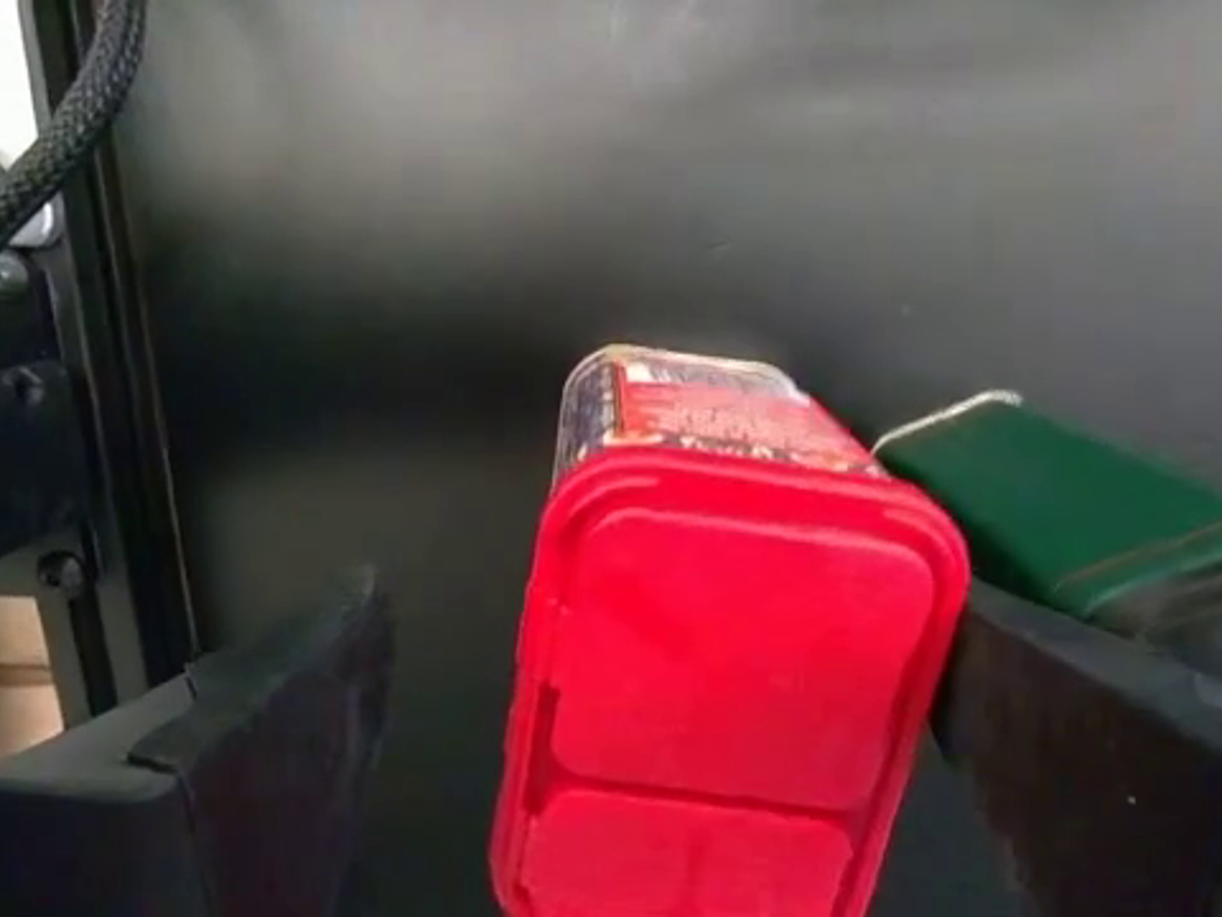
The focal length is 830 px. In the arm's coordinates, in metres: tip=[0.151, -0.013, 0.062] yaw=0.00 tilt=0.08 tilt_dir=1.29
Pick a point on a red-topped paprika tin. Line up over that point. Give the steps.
Red-topped paprika tin: pixel (726, 668)
Where the gripper would land: (648, 610)
Gap right in the image ≈ 0.007 m
Gap up in the image ≈ 0.003 m
Image right, in the arm's axes = (cos(yaw), sin(yaw)) = (cos(0.00), sin(0.00)) = (1.000, 0.000)
Image up, in the arm's axes = (-sin(yaw), cos(yaw)) = (0.000, 1.000)
Move = gap right * image right + gap up * image up = 0.007 * (1.000, 0.000) + 0.003 * (0.000, 1.000) = (0.007, 0.003) m
Goal = tip + move = (0.151, -0.013) + (0.007, 0.003) = (0.158, -0.010) m
Length of the move = sqrt(0.007^2 + 0.003^2) = 0.008 m
Lined up before the move (within 0.02 m)? 0.008 < 0.02, so yes
